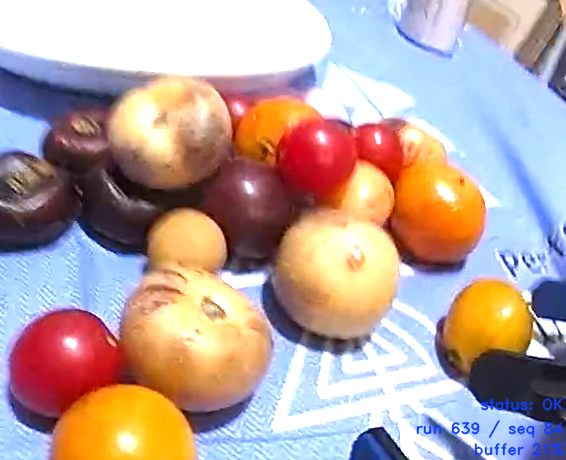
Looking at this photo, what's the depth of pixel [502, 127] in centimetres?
41.4 cm.
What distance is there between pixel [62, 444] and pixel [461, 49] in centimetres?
56.8 cm.
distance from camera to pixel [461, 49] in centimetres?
55.0 cm.
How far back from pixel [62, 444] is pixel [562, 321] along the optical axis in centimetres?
11.0 cm.
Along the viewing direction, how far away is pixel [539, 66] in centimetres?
123.4 cm.
